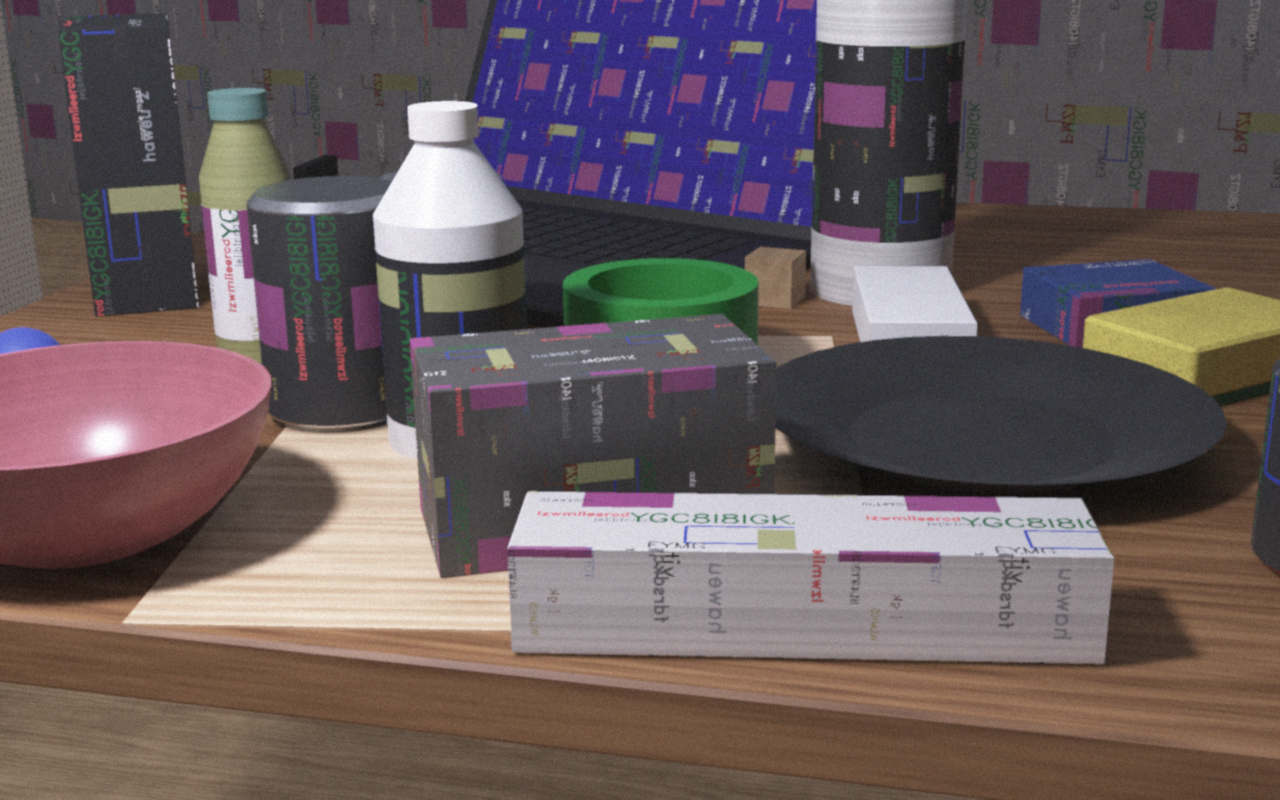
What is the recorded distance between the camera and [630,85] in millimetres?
1148

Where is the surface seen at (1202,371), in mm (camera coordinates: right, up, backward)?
(268, 14, -732)

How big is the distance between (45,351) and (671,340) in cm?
27.5

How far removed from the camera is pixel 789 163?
3.485ft

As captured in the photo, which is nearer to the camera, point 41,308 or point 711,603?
point 711,603

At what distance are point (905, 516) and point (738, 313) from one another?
0.867 ft

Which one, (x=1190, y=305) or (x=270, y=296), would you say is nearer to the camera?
(x=270, y=296)

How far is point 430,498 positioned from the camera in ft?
1.906

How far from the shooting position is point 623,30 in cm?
116.0

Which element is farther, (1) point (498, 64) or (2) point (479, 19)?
(2) point (479, 19)

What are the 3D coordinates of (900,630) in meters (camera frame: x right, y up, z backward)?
(0.085, -0.076, -0.502)

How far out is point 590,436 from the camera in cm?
56.7

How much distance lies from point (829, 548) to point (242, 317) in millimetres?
433

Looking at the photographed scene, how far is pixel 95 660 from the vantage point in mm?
546

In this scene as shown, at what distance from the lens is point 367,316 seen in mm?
708

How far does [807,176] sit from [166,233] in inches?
16.69

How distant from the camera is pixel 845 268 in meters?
0.929
